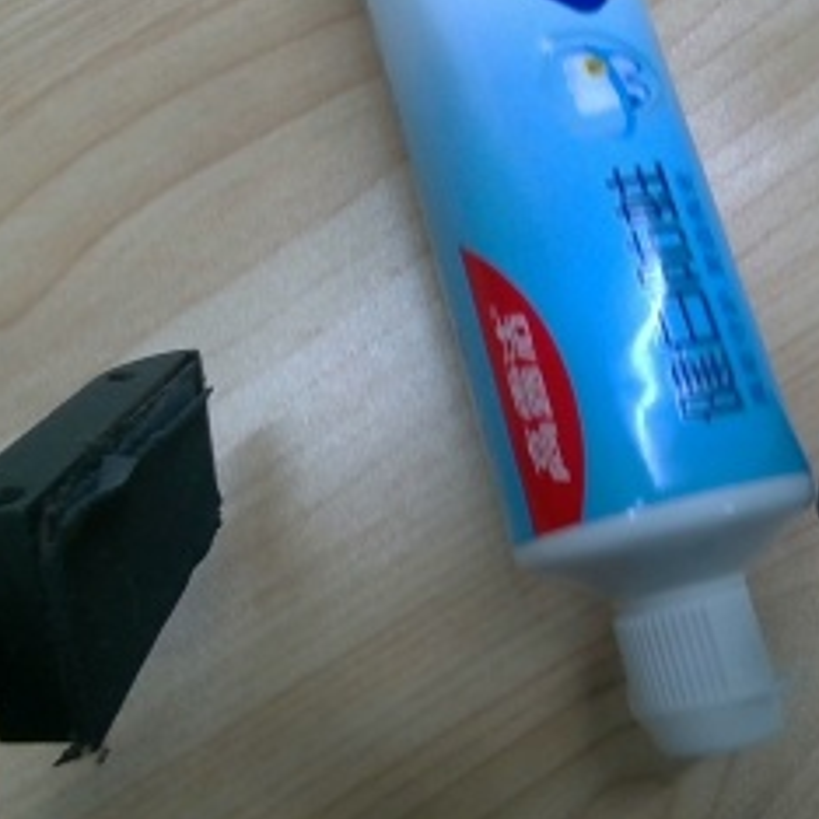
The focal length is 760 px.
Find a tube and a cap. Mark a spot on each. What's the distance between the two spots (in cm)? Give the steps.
Tube: at (649, 463), depth ≈ 8.1 cm
Cap: at (701, 684), depth ≈ 8.5 cm
Difference across the image ≈ 2.6 cm
Depth difference = 8.5 − 8.1 = 0.4 cm
Distance = √(difference across the image² + depth difference²) = √(2.6² + 0.4²) = 2.6 cm
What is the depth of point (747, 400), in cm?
8.4
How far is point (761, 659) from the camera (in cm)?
8.7
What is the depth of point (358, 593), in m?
0.112
